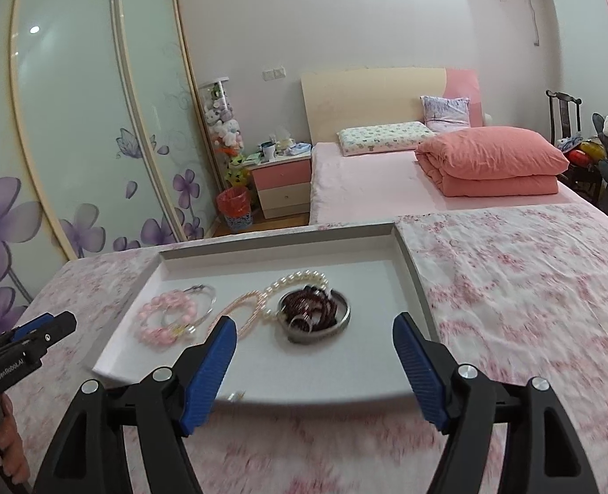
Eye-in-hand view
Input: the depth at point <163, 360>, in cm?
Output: The camera sees point <163, 360> at a depth of 23.3 cm.
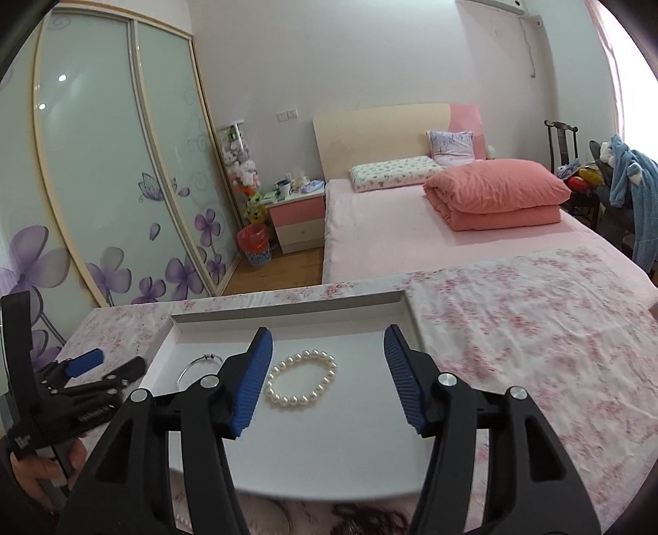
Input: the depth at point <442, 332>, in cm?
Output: The camera sees point <442, 332> at a depth of 25.0 cm.
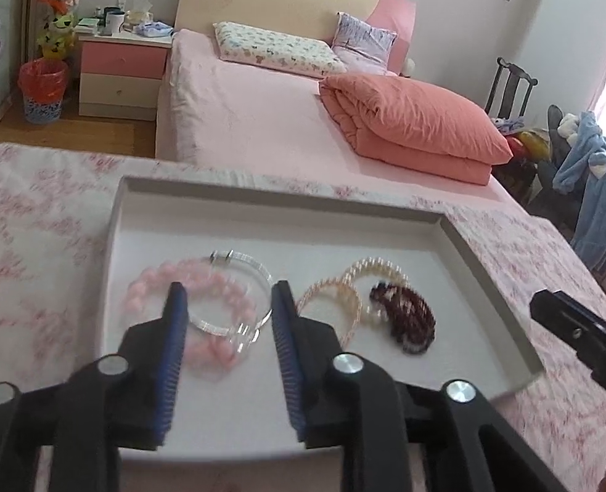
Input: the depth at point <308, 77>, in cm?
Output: The camera sees point <308, 77> at a depth of 174.8 cm.
